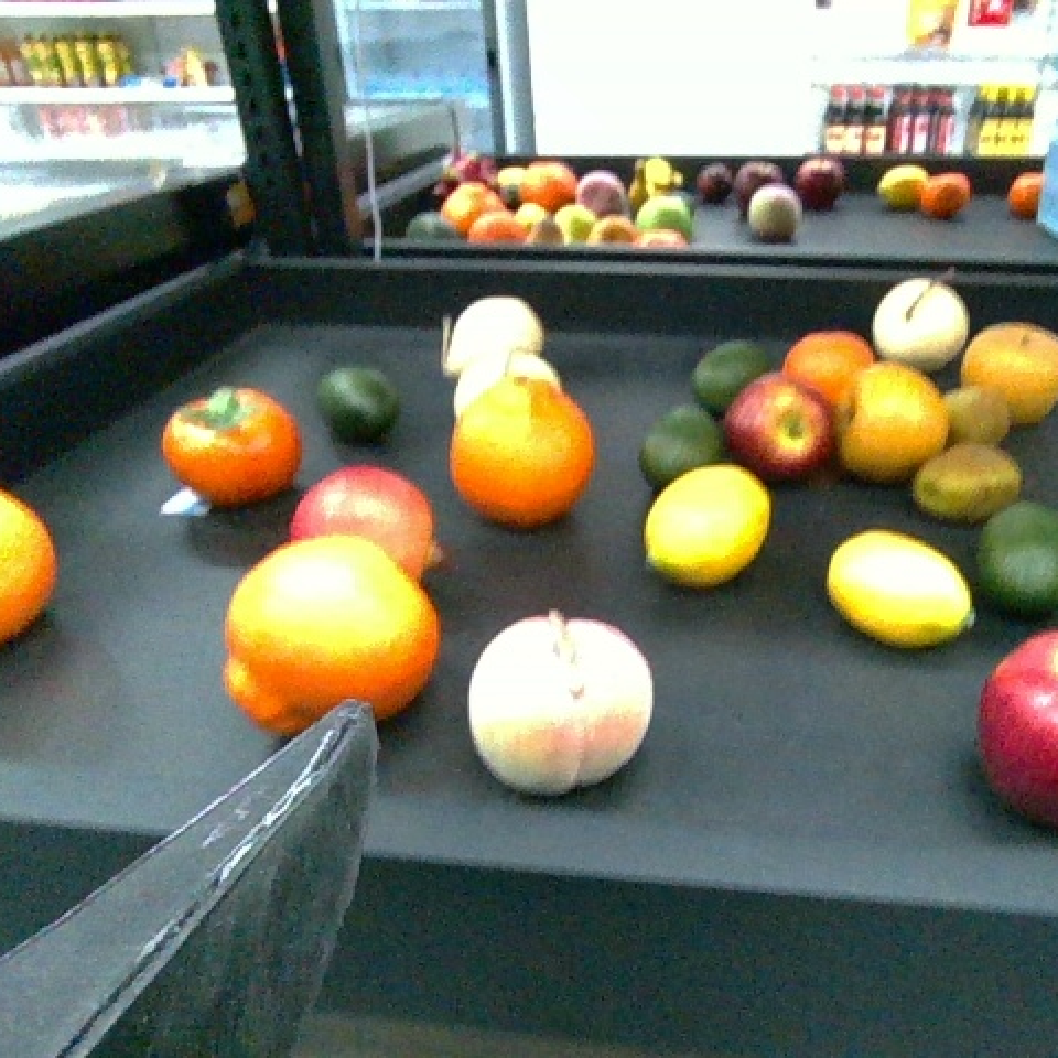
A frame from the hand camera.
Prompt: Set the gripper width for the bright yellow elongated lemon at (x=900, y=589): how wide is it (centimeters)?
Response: 8.5

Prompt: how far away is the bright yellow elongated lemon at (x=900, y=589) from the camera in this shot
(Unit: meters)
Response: 0.480

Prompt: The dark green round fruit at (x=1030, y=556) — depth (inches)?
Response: 19.8

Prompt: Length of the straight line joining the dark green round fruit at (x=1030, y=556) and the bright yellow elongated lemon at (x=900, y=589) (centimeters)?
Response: 8.7

